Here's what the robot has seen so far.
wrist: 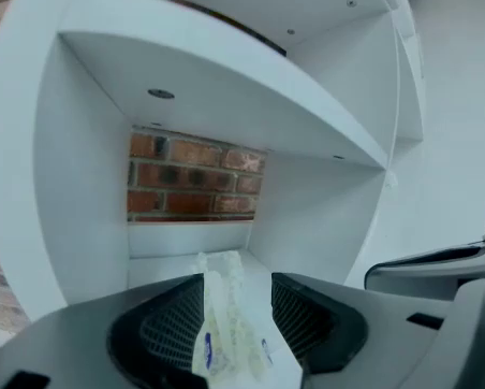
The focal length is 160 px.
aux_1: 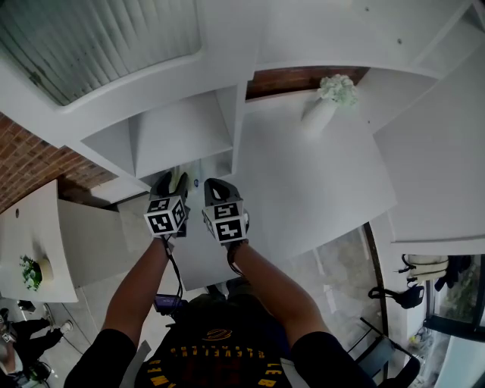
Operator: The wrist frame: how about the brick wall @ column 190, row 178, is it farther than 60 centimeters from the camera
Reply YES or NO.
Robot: NO
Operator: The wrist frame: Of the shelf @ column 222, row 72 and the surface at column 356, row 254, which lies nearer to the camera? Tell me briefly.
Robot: The shelf @ column 222, row 72 is nearer the lens.
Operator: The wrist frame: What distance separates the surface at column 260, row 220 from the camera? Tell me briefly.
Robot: Around 35.4 centimeters.
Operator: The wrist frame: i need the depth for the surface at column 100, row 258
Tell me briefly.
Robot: I'd say 9.7 centimeters.
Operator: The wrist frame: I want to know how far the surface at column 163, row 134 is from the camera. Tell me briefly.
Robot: About 30.7 centimeters from the camera.
